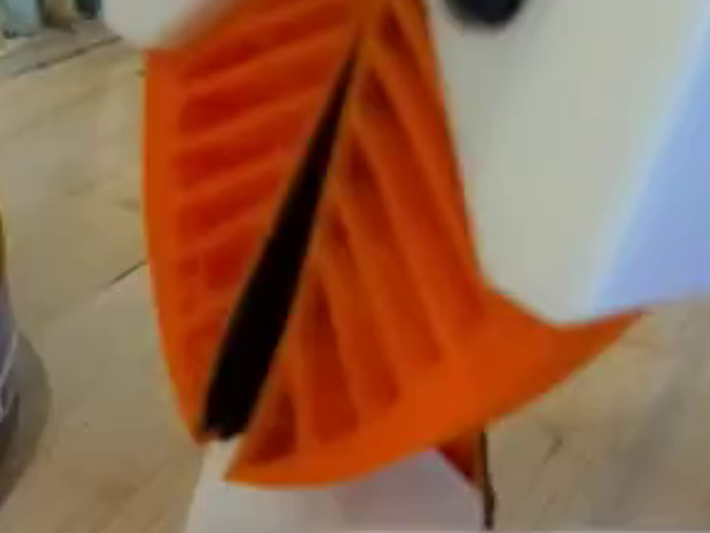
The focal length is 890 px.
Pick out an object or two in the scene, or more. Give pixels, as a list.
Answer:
- holder (315, 531)

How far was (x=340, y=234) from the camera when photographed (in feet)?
0.413

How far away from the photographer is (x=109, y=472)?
0.347 meters

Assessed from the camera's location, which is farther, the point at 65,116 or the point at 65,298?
the point at 65,116

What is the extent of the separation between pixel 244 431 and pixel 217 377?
11 mm

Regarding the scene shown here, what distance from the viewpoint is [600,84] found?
3.43 inches

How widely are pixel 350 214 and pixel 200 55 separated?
39 millimetres

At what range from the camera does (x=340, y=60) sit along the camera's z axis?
125 millimetres

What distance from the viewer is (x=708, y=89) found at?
0.083 meters

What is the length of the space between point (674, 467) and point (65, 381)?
0.246 metres

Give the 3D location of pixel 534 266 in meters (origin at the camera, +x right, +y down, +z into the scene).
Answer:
(0.019, 0.000, 0.095)

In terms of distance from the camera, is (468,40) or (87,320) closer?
(468,40)

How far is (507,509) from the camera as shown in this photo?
1.097 ft

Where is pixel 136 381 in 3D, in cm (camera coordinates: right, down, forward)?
(-8.7, 4.6, 38.2)

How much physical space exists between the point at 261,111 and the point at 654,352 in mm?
309

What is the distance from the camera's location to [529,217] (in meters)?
0.095

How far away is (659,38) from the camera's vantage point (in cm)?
8.2

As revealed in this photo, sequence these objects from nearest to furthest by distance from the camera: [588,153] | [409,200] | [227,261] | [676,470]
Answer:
[588,153]
[409,200]
[227,261]
[676,470]
